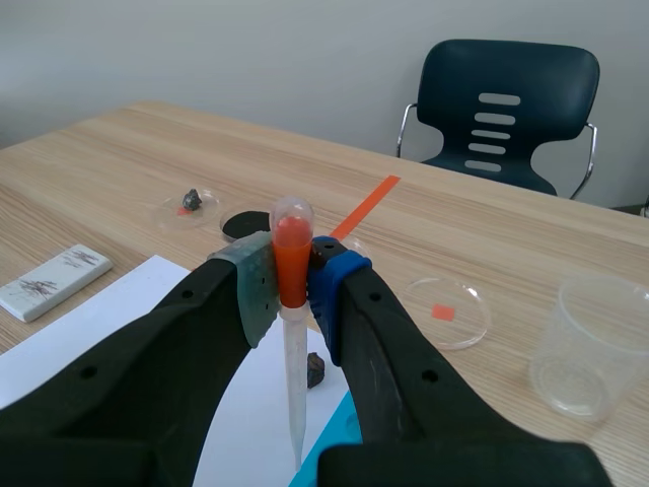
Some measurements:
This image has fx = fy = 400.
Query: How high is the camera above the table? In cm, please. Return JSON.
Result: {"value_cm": 30.8}
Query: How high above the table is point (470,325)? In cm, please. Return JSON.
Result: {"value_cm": 0.0}
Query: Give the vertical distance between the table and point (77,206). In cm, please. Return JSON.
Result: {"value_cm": 0.0}
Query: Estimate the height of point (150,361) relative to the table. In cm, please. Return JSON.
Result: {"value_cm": 25.0}
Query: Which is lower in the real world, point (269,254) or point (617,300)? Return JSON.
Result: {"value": "point (617,300)"}
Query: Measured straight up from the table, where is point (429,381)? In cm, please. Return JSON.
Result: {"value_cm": 24.8}
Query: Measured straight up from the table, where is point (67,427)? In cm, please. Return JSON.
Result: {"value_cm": 25.7}
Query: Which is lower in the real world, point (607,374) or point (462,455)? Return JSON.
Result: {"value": "point (607,374)"}
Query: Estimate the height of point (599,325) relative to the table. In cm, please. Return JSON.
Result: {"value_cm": 7.2}
